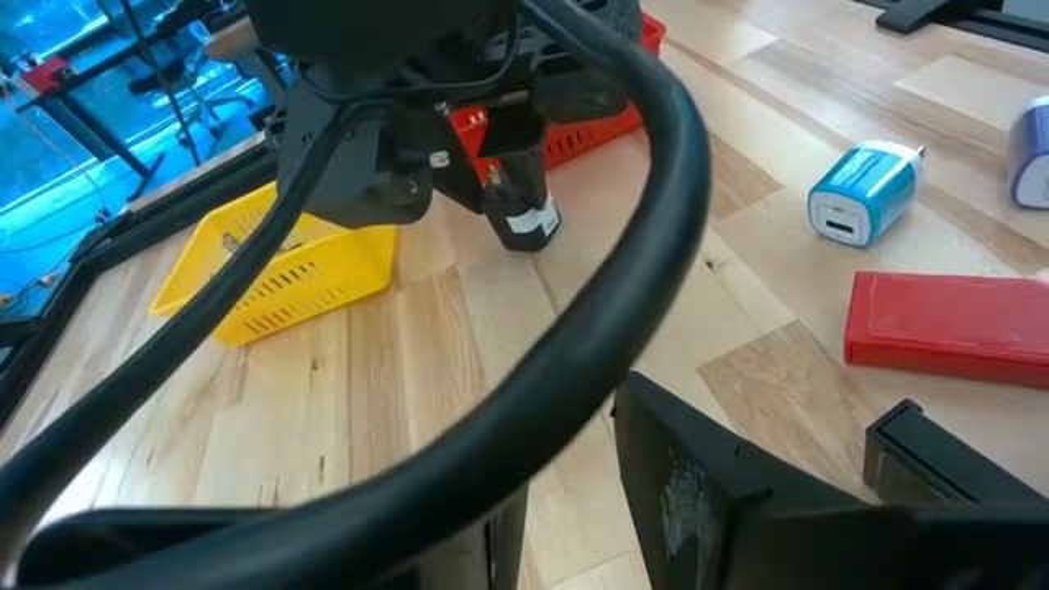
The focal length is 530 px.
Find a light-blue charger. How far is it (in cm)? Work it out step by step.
Location: (861, 197)
Edges: (840, 159), (897, 217)
Size in pixels = sqrt((897 - 840)^2 + (217 - 159)^2) = 81 px
Real size ≈ 3.3 cm
Distance = focal length * real size / size in pixels = 530 * 3.3 / 81 = 21.6 cm
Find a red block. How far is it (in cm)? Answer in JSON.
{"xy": [959, 326], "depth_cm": 17.2}
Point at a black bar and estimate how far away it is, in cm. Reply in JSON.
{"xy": [923, 467], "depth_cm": 13.5}
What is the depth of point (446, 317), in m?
0.303
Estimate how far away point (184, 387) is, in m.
0.361
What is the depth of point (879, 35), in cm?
32.3
